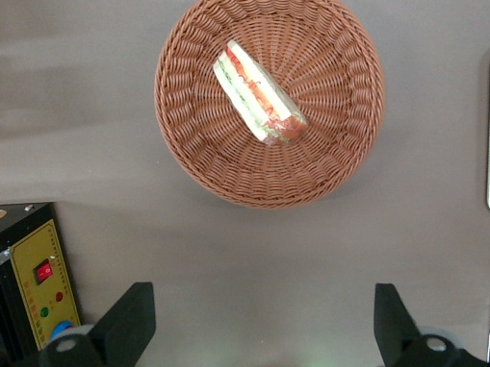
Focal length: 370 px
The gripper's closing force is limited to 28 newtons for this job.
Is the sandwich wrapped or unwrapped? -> The sandwich is wrapped in clear plastic.
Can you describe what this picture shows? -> A wrapped sandwich lies in a round woven basket on a grey surface, with a black and yellow control box at the left and two dark gripper fingers at the bottom.
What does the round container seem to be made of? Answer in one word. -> Wicker
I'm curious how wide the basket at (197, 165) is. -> 289 millimetres.
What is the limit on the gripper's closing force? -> 28 newtons
